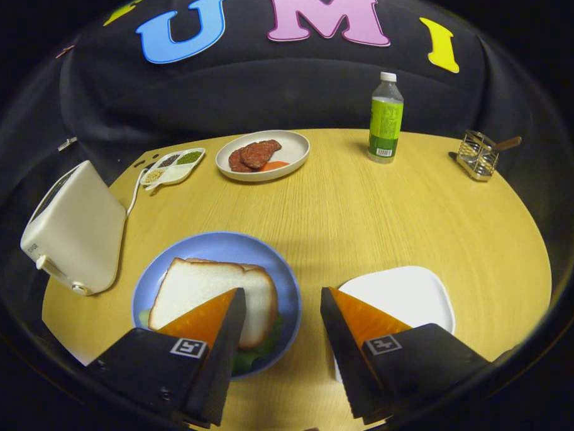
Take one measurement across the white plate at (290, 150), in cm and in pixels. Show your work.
Physical size ≈ 20.7 cm
Opposite edges: (215, 164), (309, 149)
Apparent size = √((309 − 215)² + (164 − 149)²) = 95 px
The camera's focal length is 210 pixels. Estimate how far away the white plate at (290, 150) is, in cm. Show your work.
Distance from the camera = focal length × physical size ÷ apparent size = 210 × 20.7 ÷ 95 = 45.8 cm
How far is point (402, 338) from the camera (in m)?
0.07
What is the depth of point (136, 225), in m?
0.32
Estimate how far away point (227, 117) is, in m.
0.56
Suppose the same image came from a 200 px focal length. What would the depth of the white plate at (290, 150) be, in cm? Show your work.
Distance from the camera = focal length × physical size ÷ apparent size = 200 × 20.7 ÷ 95 = 43.6 cm
